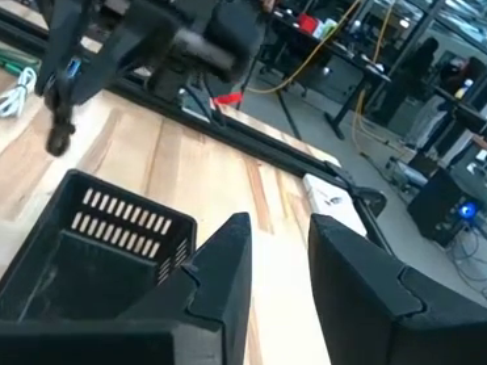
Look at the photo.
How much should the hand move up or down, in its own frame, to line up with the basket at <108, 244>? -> Down 135mm.
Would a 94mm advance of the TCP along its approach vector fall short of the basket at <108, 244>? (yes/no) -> Yes.
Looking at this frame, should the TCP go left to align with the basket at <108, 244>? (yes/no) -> Yes.
